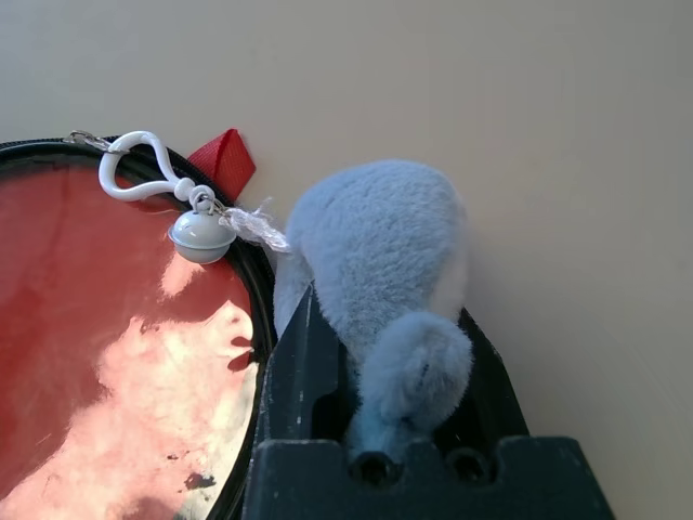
> What's the camera's distance to the spot at pixel (278, 424), in centimetres? Just the number.
8
> Taking depth into account, what's the distance between the spot at pixel (501, 172) and the spot at pixel (235, 495), in centimetres? Just the number.
18
> How far are the spot at pixel (616, 95) and the spot at pixel (363, 356) from each other, in centimetres? Just the number.
22
> what depth is the spot at pixel (235, 495) at
Answer in centimetres. Just the number.
15
> What's the camera's distance to the spot at pixel (363, 356), in centimetres? Just the number.
9
